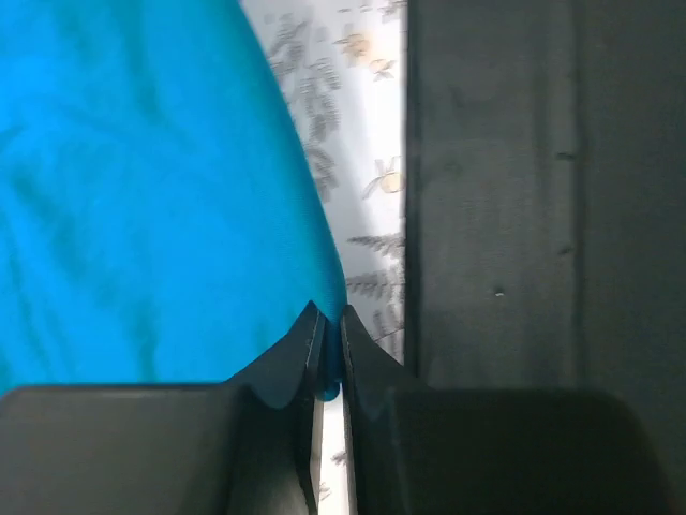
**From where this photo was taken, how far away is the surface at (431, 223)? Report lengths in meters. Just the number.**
0.177

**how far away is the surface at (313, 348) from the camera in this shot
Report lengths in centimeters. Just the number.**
10.4

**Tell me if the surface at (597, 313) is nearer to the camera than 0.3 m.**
yes

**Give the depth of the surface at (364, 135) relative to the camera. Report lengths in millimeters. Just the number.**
184

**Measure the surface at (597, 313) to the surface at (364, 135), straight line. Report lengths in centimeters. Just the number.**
11.9

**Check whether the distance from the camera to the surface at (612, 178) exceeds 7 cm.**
yes

